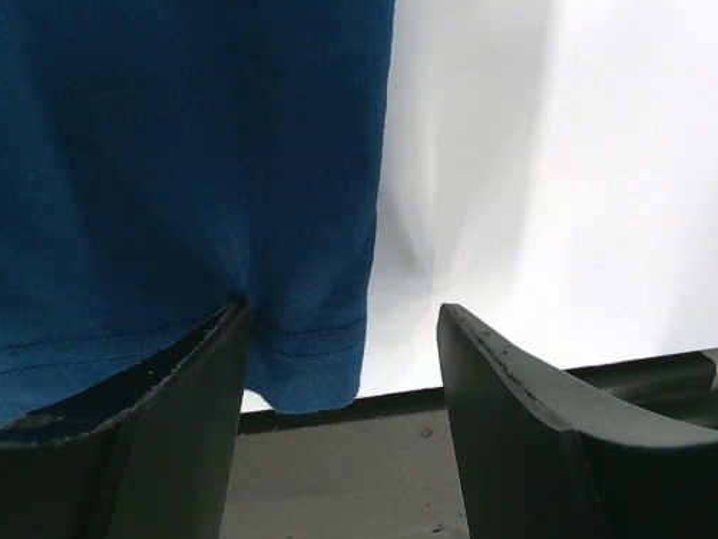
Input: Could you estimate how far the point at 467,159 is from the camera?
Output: It's 5.6 inches away.
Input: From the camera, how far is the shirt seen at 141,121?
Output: Looks like 4.8 inches.
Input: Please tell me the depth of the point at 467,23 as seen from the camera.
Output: I'd say 4.9 inches.
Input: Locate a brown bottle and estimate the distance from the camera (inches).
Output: I can't spot any brown bottle.
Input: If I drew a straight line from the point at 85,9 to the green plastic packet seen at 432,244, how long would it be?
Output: I don't see a green plastic packet.
